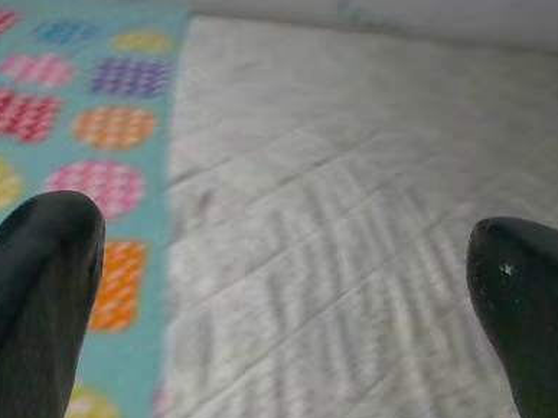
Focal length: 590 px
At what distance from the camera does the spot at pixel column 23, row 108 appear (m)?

0.876 metres

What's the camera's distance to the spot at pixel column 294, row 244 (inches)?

28.3 inches

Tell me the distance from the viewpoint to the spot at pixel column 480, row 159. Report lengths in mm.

967 millimetres

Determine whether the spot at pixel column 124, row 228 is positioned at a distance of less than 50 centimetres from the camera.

no

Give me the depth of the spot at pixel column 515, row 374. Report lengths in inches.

3.6 inches

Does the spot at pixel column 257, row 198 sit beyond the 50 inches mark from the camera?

no

